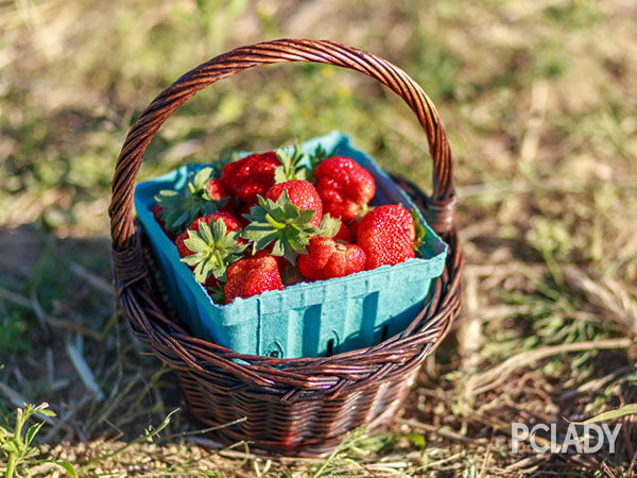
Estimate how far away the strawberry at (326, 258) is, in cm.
61.8
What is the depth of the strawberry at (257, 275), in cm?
60.8
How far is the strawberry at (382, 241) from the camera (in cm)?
63.5
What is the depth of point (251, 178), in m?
0.66
